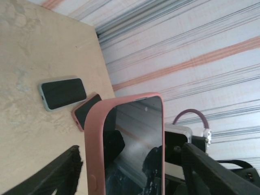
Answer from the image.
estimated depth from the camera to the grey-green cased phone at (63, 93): 43.1 cm
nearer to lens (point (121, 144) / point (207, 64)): Point (121, 144)
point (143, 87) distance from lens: 70.7 cm
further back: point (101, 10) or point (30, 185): Point (101, 10)
